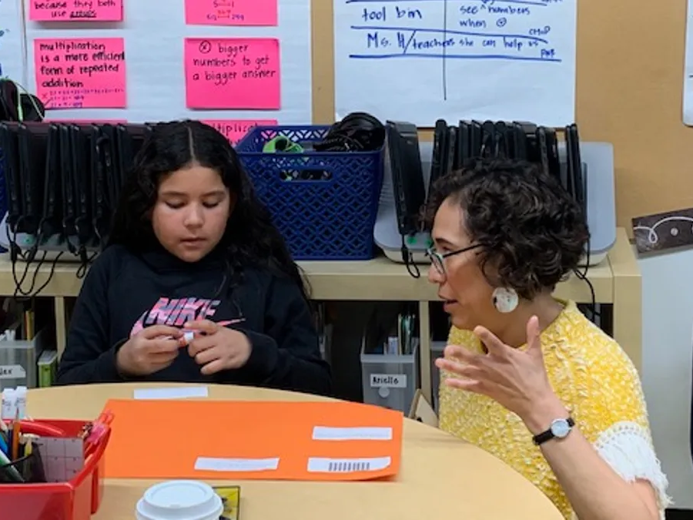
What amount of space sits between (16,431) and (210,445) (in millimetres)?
319

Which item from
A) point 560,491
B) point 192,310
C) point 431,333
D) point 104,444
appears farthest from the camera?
point 431,333

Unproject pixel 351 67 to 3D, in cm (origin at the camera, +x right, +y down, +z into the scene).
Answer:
(1, -43, 240)

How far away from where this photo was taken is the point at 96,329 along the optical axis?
1.93m

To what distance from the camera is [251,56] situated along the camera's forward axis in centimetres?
243

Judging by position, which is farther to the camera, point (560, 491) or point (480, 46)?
point (480, 46)

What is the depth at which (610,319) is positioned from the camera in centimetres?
209

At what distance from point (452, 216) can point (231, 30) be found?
43.9 inches

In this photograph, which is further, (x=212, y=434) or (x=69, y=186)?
(x=69, y=186)

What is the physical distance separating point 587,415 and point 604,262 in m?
0.82

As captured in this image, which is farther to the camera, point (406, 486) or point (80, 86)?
point (80, 86)

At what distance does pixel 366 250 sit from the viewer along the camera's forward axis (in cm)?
217

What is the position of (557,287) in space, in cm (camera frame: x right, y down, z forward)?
(39, 5, 201)

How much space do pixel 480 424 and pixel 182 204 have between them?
70 cm

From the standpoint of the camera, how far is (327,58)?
241 cm

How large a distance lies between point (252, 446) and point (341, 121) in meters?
1.04

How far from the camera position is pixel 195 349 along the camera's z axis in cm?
164

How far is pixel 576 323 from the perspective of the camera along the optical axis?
1449 millimetres

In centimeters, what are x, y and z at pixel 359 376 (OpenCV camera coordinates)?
(3, 27, 253)

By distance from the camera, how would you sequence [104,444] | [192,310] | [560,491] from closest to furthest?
[104,444]
[560,491]
[192,310]

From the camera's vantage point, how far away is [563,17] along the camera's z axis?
7.66 ft

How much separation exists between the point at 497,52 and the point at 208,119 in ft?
2.18

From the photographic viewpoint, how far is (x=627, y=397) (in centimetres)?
135
